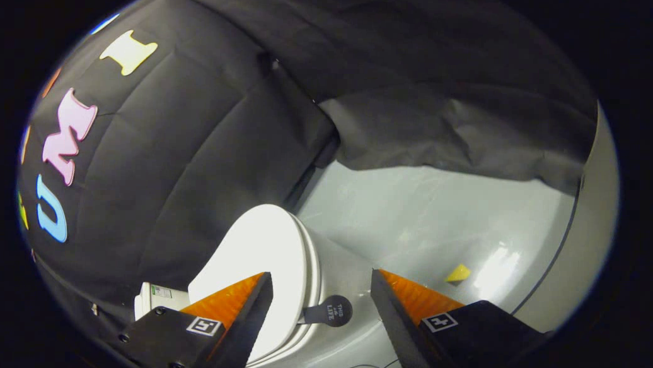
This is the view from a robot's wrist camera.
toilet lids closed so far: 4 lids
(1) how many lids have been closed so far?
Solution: 4 lids so far
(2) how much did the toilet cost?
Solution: i can't tell its price from a photo.
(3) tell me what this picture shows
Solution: a fisheye view of a gripper with orange and black fingers near a white toilet on a shiny grey floor, with black cloth hung around it and colourful letters stuck on the left side.
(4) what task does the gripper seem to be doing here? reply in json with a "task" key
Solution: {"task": "possibly cleaning up around a toilet or working with its lid"}
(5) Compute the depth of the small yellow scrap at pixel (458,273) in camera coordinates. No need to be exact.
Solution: about 41cm
